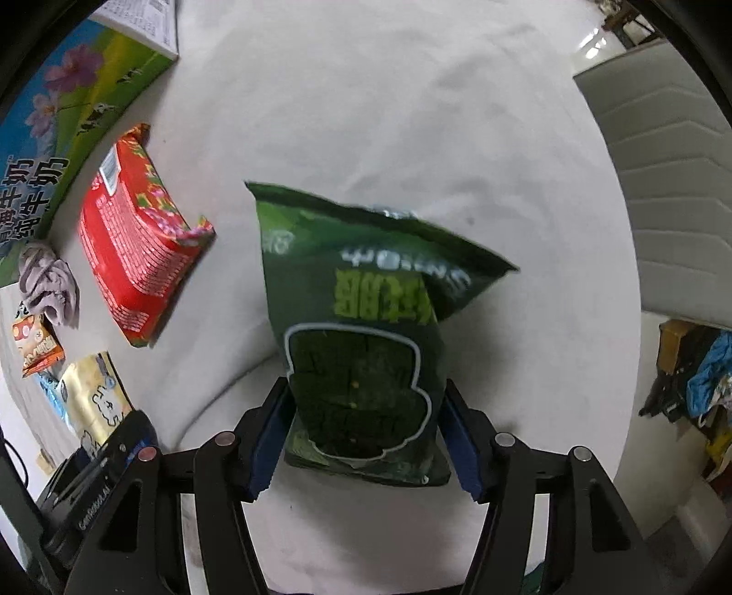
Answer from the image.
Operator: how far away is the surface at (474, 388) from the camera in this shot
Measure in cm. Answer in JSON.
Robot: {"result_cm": 10.7}
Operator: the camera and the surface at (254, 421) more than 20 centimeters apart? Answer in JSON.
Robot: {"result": false}
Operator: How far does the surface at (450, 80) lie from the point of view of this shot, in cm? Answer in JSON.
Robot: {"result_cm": 7.7}
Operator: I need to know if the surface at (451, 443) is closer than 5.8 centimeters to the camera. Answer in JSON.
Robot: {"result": false}
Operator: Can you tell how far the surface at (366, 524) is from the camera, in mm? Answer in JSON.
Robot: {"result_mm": 133}
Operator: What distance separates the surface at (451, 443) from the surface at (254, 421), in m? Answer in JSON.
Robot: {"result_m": 0.065}
